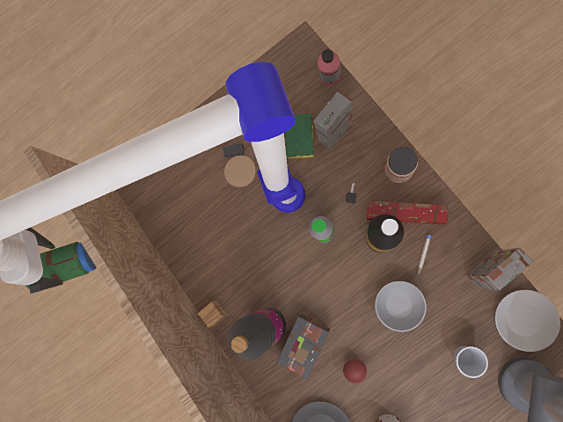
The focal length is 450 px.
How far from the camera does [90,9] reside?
2181mm

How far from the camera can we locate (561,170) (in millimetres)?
1746

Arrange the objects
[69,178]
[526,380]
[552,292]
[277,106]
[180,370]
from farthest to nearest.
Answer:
1. [552,292]
2. [526,380]
3. [180,370]
4. [69,178]
5. [277,106]

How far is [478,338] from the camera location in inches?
42.27

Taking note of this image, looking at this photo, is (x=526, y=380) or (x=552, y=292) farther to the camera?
(x=552, y=292)

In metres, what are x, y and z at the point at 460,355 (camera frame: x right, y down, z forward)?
(0.428, 0.346, 1.072)

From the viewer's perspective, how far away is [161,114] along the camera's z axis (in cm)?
204.9

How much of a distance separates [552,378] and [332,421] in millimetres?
498

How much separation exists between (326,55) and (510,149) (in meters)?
1.063

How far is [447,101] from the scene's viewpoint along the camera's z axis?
6.071 feet

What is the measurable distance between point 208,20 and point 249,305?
4.803 feet

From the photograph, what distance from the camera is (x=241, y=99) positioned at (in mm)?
553

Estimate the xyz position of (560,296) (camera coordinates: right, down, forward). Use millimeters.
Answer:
(1053, 323, 1690)

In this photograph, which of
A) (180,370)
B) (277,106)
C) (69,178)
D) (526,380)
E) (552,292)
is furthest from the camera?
(552,292)

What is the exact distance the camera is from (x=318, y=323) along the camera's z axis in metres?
1.111

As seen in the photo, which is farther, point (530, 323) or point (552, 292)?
point (552, 292)

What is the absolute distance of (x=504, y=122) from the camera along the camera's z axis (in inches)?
71.00

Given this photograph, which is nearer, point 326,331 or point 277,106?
point 277,106

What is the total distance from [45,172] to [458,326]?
1.014 m

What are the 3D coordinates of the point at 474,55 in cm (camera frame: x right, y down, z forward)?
(80.0, -64.3, 185.7)

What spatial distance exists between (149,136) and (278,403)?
0.808 m

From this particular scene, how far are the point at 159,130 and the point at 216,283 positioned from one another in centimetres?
67.0

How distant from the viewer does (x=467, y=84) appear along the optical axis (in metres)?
1.846
